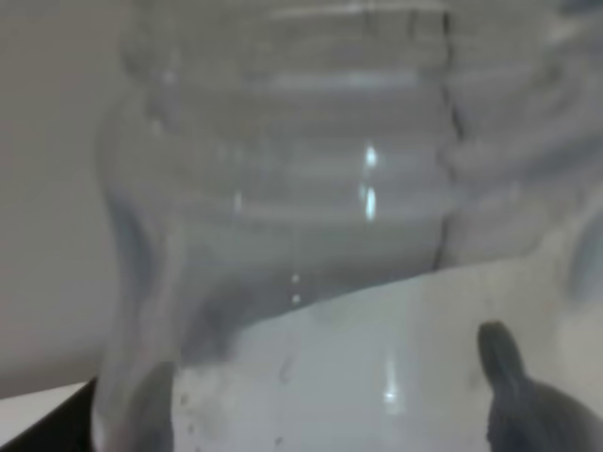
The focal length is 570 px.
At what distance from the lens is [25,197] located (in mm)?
219

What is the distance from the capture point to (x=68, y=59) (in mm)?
203

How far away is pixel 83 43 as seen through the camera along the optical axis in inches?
8.10

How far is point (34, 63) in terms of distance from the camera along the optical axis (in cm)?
19.9

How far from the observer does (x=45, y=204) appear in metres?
0.223

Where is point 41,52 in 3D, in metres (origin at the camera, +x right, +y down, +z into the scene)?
(-0.089, -0.059, 0.199)

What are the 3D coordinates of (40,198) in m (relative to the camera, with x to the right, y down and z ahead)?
(-0.099, -0.009, 0.221)

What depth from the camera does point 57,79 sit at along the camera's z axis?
204 millimetres

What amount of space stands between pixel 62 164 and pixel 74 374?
8.1 cm

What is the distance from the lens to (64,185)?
22.2cm

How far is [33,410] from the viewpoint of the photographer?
0.553ft

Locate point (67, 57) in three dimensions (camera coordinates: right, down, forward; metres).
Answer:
(-0.082, -0.058, 0.203)

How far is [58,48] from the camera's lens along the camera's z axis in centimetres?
20.1
